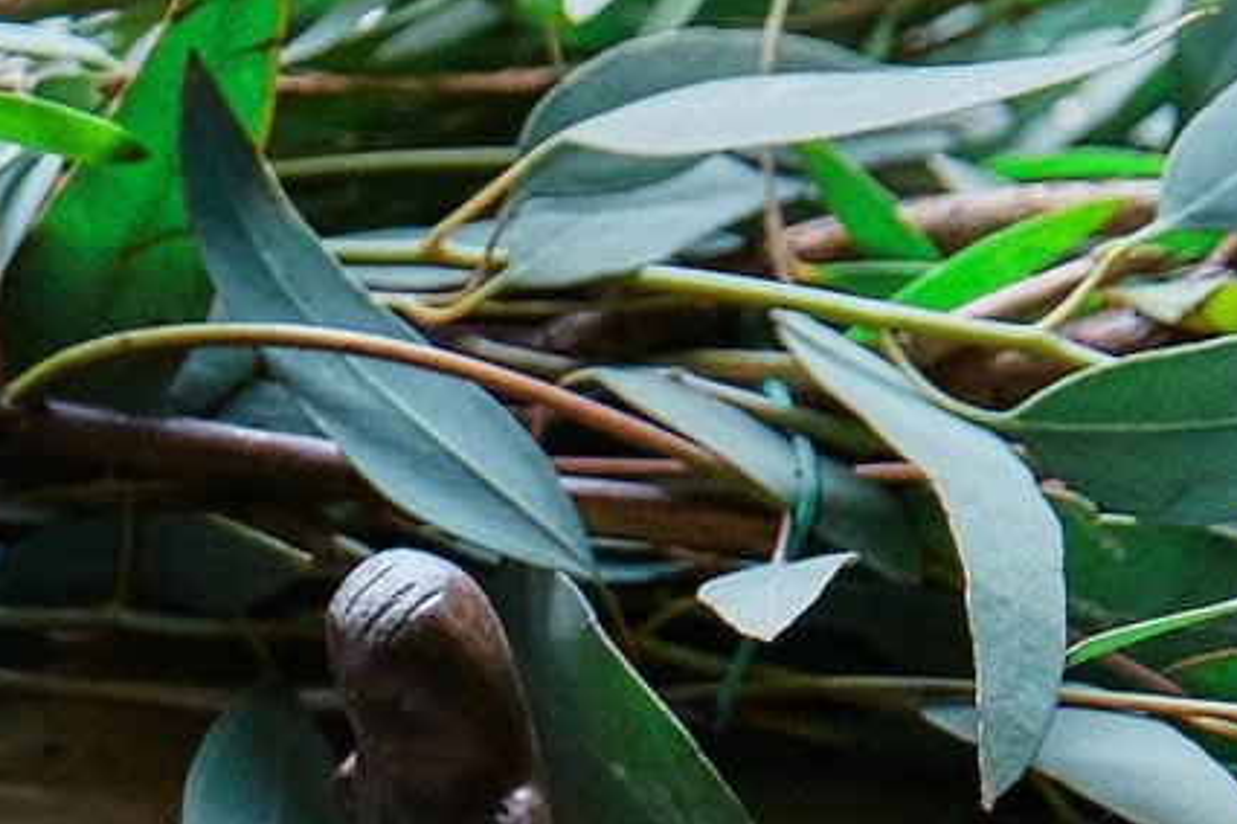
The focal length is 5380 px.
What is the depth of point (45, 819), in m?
0.86
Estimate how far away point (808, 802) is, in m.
0.87
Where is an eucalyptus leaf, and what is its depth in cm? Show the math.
Location: (834, 100)
Edge pixels: (550, 140), (1162, 39)
Size in the image = sqrt((1162 - 550)**2 + (140 - 39)**2) = 620 px
Actual size ~ 9.7 cm
Distance from the camera = focal length * actual size / size in the image = 5380 * 9.7 / 620 = 84.2 cm
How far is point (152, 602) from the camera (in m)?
0.87
